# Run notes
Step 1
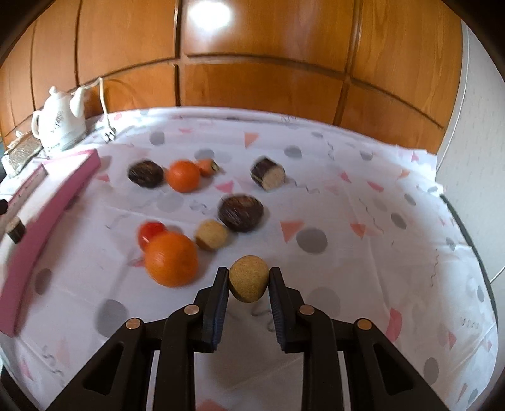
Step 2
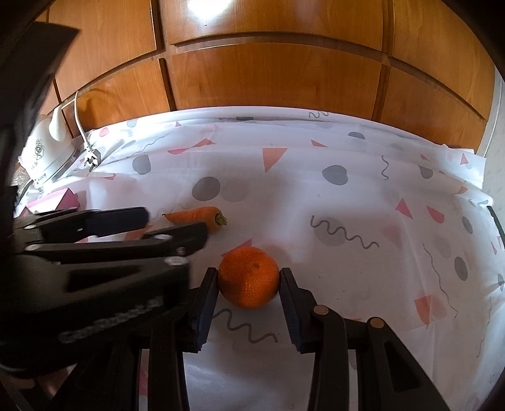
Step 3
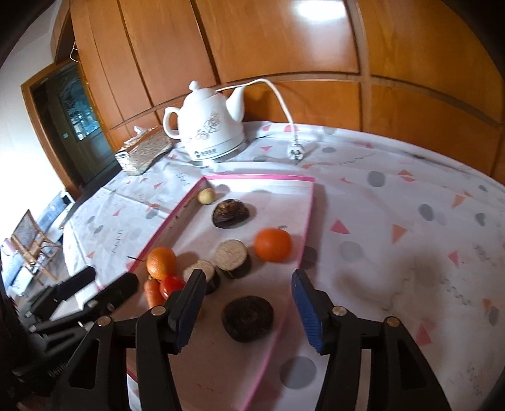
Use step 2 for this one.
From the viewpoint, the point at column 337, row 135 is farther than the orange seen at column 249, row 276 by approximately 6.0 in.
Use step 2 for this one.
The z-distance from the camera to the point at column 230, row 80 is 10.5 in.
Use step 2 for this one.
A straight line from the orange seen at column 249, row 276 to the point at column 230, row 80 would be 12.4 in long.
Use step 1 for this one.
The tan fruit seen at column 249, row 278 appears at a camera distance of 4.3 in.
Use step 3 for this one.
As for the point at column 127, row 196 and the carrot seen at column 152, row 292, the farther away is the point at column 127, row 196.
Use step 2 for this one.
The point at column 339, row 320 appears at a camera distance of 2.7 in.
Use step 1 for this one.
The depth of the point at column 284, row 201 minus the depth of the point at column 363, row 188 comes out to -1.5 in.
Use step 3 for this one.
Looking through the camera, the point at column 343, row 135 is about 13.8 in away.
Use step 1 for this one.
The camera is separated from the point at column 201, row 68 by 13.0 in.
